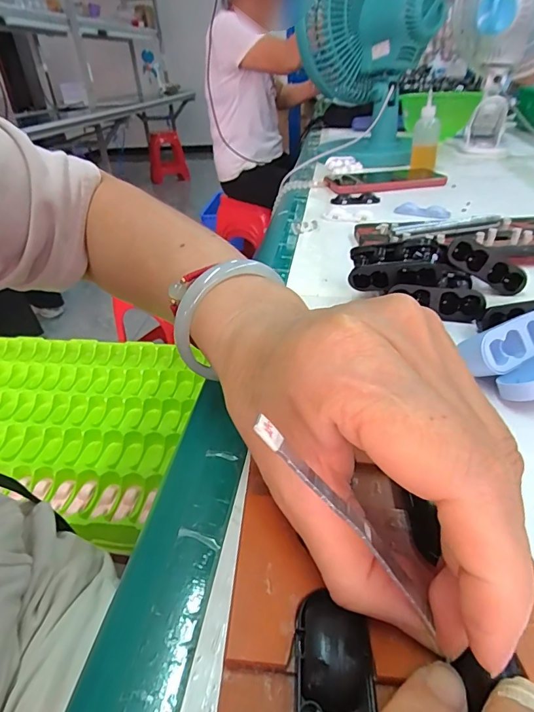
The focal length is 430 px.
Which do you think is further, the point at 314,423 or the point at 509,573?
the point at 314,423

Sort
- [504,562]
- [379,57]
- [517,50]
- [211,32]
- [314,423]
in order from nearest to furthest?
[504,562], [314,423], [379,57], [517,50], [211,32]

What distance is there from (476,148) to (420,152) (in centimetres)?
21.7

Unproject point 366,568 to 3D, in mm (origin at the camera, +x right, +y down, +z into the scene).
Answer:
(26, 55, 111)

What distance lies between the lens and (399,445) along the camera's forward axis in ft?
0.295

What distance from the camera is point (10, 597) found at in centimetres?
26.8

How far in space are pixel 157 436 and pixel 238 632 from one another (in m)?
0.524

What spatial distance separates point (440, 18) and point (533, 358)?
65.0cm

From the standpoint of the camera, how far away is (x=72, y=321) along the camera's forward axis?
1.982 m

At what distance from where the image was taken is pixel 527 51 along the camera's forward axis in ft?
2.626

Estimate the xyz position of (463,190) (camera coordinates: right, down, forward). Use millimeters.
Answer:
(280, -235, 607)

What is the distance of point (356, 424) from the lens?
9.5 centimetres

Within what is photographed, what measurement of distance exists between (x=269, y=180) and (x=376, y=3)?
95.8cm

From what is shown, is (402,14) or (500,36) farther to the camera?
(500,36)

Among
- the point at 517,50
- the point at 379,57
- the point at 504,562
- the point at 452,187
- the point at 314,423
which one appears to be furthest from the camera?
the point at 517,50

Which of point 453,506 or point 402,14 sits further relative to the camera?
point 402,14

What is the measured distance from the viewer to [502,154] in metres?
0.767

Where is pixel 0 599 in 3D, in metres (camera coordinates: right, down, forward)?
(-0.165, 0.150, 0.264)

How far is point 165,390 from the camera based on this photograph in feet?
2.501

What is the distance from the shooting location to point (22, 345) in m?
0.866

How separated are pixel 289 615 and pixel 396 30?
839 millimetres

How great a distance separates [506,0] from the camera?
0.672m
